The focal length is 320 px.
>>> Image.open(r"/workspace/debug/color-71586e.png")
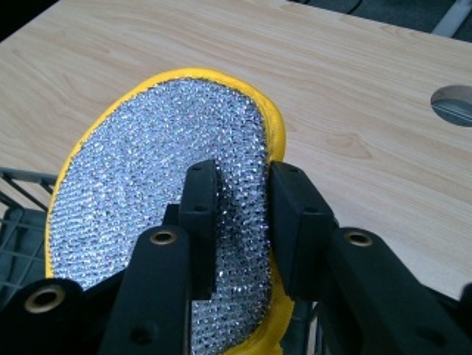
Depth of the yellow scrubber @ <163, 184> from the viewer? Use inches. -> 4.2in.
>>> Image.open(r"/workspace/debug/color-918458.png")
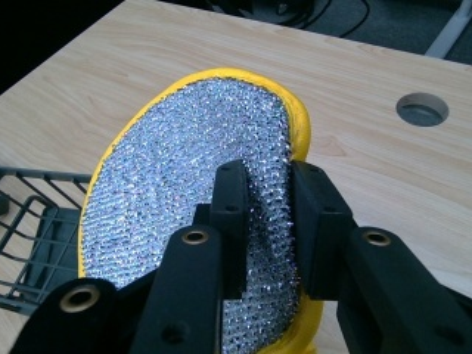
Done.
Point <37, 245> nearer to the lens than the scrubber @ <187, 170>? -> No.
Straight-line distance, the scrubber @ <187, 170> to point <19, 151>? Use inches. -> 16.1in.
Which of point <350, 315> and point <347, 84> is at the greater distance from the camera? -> Point <347, 84>.
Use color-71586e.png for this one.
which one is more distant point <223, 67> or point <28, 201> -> Point <223, 67>.
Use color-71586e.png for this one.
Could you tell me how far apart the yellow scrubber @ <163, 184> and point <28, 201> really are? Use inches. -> 9.7in.
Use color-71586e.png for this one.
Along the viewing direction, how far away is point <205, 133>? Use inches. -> 4.4in.
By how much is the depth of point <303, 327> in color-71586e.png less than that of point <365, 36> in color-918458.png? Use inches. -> 47.4in.
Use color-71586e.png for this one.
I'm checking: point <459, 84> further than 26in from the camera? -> No.
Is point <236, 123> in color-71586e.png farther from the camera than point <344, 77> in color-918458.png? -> No.
